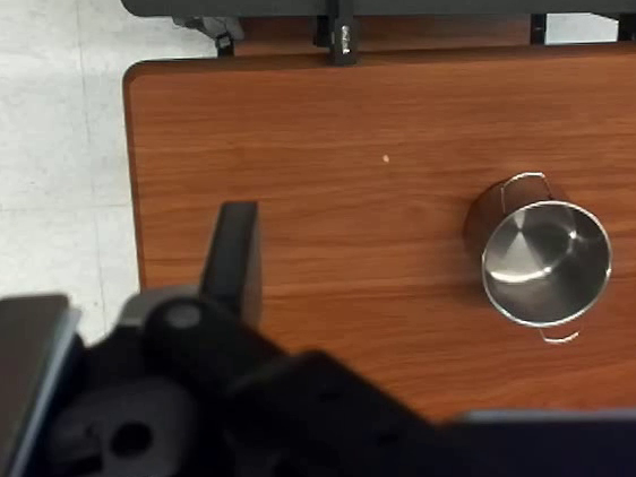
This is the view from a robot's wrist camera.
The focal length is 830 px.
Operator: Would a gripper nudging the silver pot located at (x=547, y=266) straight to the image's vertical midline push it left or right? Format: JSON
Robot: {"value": "left"}
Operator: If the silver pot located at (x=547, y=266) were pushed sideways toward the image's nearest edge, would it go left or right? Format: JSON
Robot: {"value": "right"}
